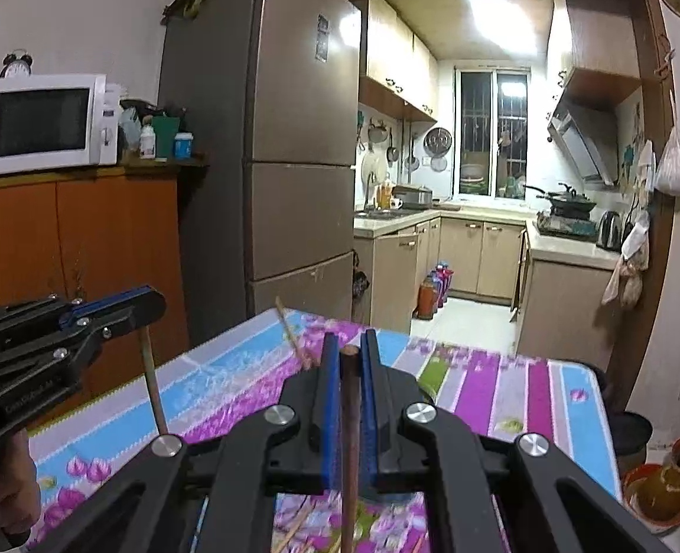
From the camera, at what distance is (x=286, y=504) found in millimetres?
354

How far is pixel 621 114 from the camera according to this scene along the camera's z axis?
1.47 m

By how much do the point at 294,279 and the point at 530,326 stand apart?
1.17m

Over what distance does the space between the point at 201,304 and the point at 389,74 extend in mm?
1865

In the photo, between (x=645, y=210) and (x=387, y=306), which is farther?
(x=387, y=306)

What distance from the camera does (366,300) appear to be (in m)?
1.98

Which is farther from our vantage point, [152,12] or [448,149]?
[448,149]

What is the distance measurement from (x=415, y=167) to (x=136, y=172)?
306.2 centimetres

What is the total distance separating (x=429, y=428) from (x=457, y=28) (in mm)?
3144

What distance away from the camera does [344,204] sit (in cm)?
138.0

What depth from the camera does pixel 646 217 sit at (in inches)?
41.75

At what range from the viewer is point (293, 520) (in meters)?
0.33

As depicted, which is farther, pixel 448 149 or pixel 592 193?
pixel 448 149

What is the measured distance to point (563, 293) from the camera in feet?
4.80

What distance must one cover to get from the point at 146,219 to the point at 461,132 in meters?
3.26

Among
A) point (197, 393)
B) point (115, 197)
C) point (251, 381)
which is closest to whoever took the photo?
point (197, 393)

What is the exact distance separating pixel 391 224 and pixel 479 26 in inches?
71.67

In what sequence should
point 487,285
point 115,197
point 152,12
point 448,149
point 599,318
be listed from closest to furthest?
point 115,197 → point 152,12 → point 599,318 → point 487,285 → point 448,149

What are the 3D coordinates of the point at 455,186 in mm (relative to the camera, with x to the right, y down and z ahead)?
(1173, -904, 3467)

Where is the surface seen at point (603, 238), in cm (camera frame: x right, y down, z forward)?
(137.8, -18.3, 152.6)

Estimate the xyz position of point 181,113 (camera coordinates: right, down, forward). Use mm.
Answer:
(-541, -543, 1055)

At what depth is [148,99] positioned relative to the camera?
1.19m

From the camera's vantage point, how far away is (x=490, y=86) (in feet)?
10.05
